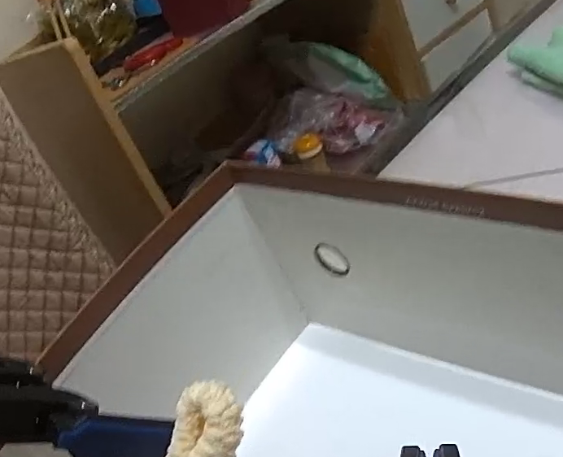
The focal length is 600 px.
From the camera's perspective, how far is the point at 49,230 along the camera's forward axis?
2.830 ft

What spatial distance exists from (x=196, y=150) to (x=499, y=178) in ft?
2.786

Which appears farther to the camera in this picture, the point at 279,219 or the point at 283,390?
the point at 283,390

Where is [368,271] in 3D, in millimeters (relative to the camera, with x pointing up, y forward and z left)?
(-20, 283, -41)

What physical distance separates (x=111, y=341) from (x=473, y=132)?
0.331 m

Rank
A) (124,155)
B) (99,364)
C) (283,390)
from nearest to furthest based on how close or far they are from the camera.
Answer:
(99,364)
(283,390)
(124,155)

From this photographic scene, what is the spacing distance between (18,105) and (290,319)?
2.467ft

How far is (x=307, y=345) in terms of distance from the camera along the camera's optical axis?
0.345m

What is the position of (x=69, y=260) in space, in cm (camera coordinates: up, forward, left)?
(-3.9, 88.7, 32.5)

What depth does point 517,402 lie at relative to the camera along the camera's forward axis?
25.9 cm

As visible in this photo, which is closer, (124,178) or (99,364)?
(99,364)

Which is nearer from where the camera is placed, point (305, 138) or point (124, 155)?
point (124, 155)

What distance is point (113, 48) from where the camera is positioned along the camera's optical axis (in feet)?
3.143

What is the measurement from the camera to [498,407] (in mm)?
262

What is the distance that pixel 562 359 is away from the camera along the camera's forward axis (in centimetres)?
23.1

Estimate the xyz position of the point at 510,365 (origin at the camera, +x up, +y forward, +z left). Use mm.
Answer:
(-62, 260, -104)

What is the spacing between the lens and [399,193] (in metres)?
0.235

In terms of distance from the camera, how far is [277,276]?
335 mm

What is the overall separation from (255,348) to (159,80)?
0.548 meters

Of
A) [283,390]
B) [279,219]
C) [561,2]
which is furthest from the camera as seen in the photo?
[561,2]

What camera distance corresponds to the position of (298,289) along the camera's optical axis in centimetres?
33.7

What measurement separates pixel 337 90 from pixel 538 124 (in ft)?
2.324

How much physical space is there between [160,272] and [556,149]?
0.293 meters
